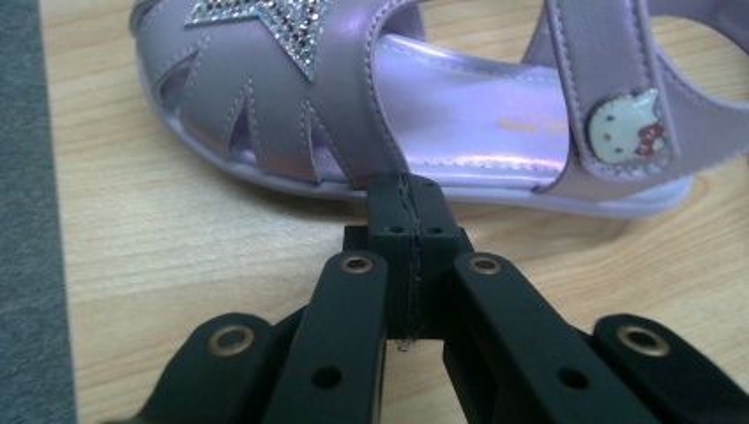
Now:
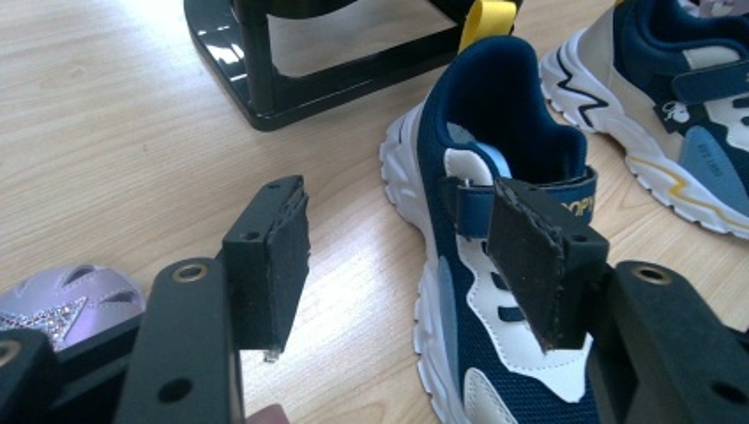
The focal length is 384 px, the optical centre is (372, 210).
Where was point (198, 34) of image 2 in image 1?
out of view
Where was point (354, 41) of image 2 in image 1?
out of view
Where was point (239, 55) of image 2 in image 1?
out of view
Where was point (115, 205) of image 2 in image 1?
out of view
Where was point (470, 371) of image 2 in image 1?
out of view
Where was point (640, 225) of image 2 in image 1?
out of view
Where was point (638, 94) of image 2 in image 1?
out of view
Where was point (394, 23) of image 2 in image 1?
out of view
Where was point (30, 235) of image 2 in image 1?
out of view
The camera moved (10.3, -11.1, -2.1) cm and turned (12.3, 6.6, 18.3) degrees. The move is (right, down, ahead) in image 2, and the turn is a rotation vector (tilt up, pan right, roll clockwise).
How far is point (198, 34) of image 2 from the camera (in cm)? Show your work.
Match in image 1: out of view, so can't triangulate
Depth ~ 29.3 cm
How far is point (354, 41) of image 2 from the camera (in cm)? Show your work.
Match in image 1: out of view, so can't triangulate
Depth ~ 33.5 cm
